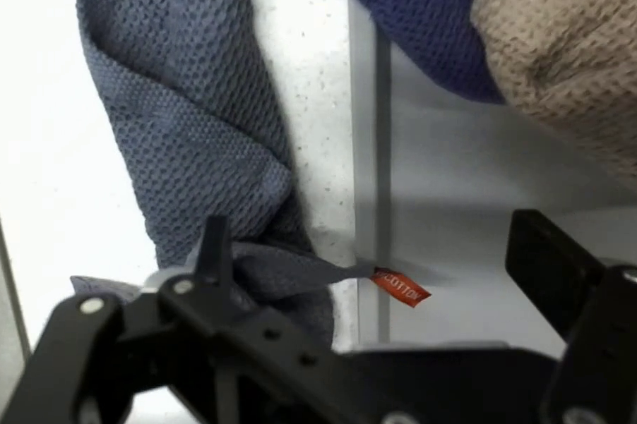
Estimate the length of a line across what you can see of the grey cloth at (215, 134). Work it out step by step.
Physical span ~ 8.0 cm
Edges: (128, 168), (280, 110)
Span in the image = sqrt((280 - 128)**2 + (168 - 110)**2) = 163 px
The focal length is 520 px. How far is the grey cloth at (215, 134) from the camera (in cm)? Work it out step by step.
Distance from the camera = focal length * physical span / span in the image = 520 * 8.0 / 163 = 25.5 cm
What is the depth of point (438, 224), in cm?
28.8
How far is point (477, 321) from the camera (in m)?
0.319
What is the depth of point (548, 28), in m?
0.179
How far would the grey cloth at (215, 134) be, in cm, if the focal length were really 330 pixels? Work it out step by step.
Distance from the camera = focal length * physical span / span in the image = 330 * 8.0 / 163 = 16.2 cm
